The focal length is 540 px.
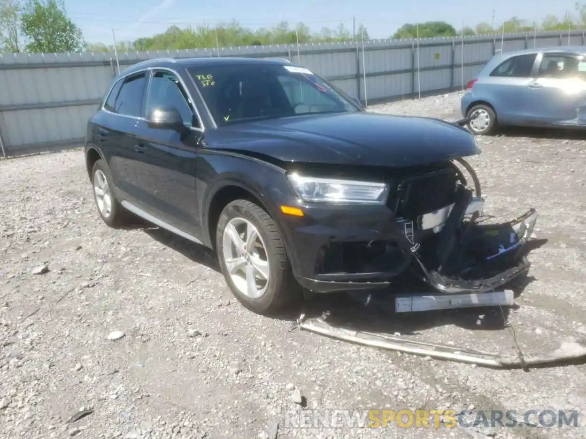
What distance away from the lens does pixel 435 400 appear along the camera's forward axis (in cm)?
279

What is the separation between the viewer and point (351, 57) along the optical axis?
1817 cm

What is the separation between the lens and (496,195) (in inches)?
251

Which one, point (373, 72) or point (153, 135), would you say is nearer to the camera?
point (153, 135)

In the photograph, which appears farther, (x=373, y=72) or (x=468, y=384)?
(x=373, y=72)

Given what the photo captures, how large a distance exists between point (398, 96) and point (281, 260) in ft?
58.1

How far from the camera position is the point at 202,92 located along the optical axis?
4.15 m

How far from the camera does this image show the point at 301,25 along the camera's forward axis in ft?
144

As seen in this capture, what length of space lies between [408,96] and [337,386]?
61.0ft

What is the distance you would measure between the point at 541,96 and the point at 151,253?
7569 mm

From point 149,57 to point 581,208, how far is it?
11849 mm

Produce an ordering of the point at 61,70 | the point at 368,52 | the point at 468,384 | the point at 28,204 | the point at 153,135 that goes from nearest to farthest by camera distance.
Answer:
the point at 468,384 < the point at 153,135 < the point at 28,204 < the point at 61,70 < the point at 368,52

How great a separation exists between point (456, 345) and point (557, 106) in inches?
297

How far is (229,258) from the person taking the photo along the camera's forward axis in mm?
3869

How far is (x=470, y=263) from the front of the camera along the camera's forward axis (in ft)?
12.3

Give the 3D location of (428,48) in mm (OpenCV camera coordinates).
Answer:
(5189, -6575, 20641)

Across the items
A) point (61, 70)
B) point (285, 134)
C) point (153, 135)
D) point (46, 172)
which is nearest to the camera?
point (285, 134)

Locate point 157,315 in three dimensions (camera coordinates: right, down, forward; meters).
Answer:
(-0.99, 0.70, 3.91)

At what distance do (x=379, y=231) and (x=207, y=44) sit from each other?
3938cm

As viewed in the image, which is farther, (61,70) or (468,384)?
(61,70)

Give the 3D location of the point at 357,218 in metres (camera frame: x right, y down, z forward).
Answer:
(0.37, 0.00, 3.09)

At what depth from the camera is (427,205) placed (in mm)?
3363

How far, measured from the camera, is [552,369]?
9.75ft
